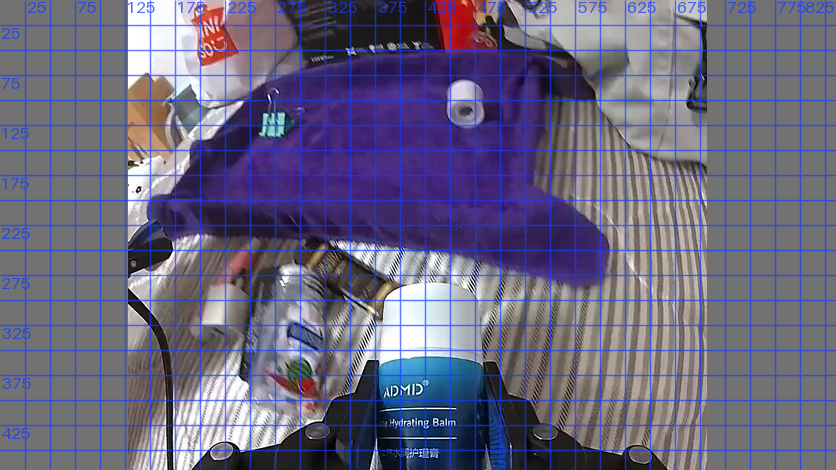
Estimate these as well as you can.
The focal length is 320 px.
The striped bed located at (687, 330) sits 13 cm from the camera.
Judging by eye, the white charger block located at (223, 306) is 17 cm from the camera.
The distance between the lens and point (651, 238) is 17 cm.
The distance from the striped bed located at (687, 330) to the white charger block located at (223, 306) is 28 cm.
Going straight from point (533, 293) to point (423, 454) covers 11 cm.
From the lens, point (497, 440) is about 7 cm away.
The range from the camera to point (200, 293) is 22 cm.
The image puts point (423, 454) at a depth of 7 cm.
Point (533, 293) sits 17 cm from the camera.
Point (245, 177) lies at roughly 29 cm from the camera.
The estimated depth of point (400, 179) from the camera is 23 cm.
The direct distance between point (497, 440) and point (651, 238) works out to 17 cm.
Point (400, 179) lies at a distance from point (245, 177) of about 17 cm.
